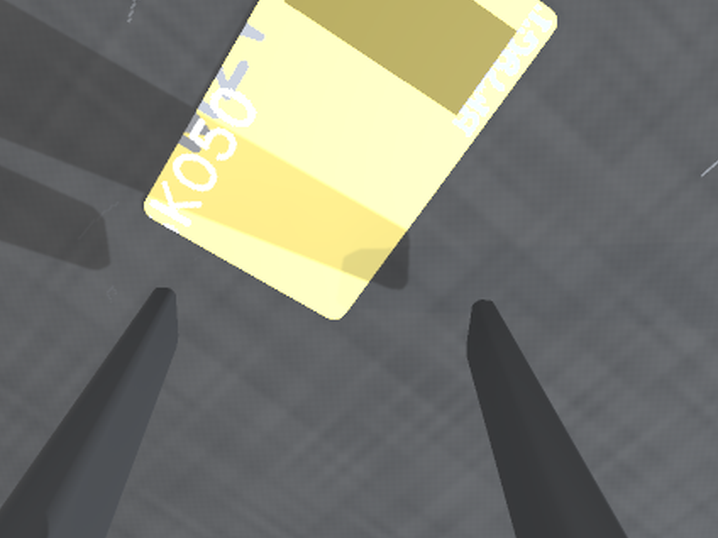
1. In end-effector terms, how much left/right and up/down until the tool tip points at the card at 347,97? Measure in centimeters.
right by 1 cm and up by 5 cm
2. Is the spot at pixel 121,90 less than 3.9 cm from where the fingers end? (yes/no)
no
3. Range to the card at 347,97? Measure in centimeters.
around 14 cm
